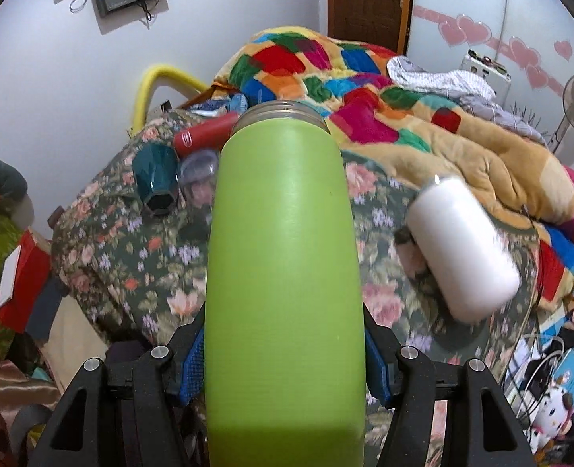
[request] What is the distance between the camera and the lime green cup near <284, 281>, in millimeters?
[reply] Somewhere near 79 mm.
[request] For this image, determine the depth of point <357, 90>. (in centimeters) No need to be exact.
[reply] Looks like 60 cm.
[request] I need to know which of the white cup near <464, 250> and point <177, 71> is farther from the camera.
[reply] Point <177, 71>, it's more distant.
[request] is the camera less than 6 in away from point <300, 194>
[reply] Yes.
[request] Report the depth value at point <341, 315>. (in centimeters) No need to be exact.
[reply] Roughly 8 cm.
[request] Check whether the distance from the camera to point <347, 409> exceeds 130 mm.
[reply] No.
